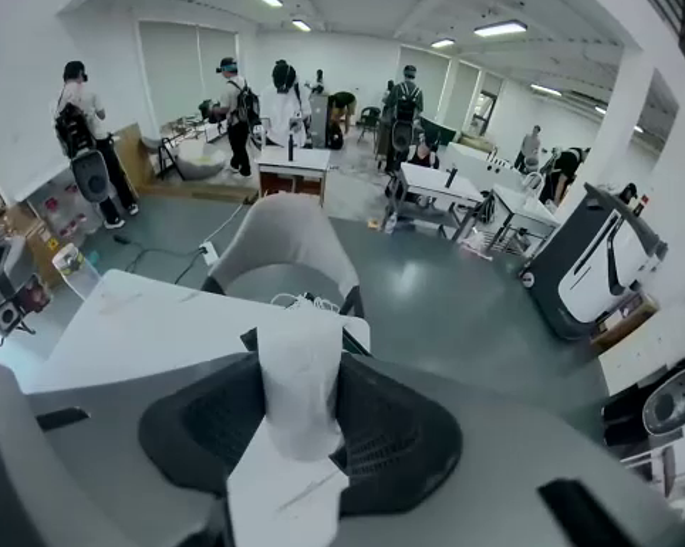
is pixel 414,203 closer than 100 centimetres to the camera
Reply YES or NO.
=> NO
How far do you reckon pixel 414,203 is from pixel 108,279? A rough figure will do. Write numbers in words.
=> two hundred twenty-six centimetres
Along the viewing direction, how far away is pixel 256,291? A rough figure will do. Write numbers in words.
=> one hundred thirty centimetres
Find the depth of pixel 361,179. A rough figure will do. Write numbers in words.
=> three hundred twenty-two centimetres
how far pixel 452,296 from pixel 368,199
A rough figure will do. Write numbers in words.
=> one hundred seventy-eight centimetres
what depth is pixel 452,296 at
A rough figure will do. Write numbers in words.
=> one hundred fifty-seven centimetres
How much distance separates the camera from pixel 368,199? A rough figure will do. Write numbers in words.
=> two hundred eighty-four centimetres
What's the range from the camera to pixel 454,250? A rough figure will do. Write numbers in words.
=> one hundred ninety-three centimetres
